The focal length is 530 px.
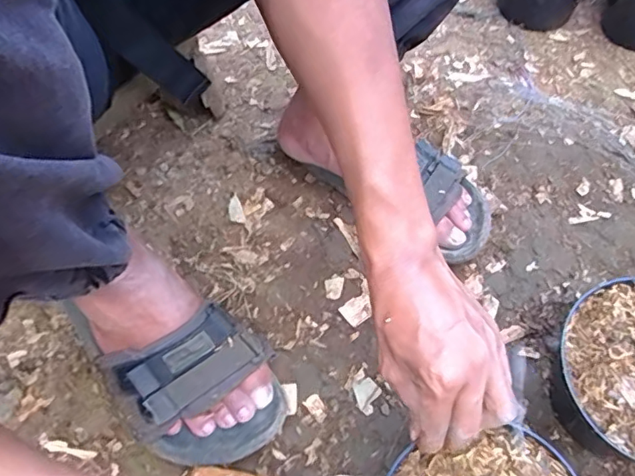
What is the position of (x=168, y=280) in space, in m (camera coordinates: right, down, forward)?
(-0.120, 0.034, 0.474)

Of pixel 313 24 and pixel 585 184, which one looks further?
pixel 585 184

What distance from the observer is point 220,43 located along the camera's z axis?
0.782 meters

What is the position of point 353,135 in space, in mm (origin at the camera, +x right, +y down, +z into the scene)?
(23, -64, 330)

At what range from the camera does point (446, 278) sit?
1.199ft

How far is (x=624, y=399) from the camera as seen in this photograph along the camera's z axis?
37.9 cm

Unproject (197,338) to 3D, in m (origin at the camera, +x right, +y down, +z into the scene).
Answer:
(-0.098, 0.084, 0.478)

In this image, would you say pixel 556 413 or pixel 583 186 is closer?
pixel 556 413

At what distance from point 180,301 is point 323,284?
0.151 m

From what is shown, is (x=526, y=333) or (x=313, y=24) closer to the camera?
(x=313, y=24)

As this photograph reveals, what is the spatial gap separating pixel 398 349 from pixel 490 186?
0.327m

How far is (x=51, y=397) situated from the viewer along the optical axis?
54.8 centimetres

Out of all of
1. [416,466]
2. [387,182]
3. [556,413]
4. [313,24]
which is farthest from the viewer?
[556,413]

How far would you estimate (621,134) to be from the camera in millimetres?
607

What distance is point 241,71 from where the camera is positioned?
73.9 centimetres

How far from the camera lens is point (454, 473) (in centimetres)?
37.8

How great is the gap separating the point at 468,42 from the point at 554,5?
0.429ft

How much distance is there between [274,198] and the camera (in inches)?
25.10

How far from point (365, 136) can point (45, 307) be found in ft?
1.349

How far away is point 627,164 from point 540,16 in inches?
10.41

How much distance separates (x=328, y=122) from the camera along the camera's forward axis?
338mm

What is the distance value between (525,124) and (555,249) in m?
0.174

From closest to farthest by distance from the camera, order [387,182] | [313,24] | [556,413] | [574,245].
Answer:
1. [313,24]
2. [387,182]
3. [556,413]
4. [574,245]
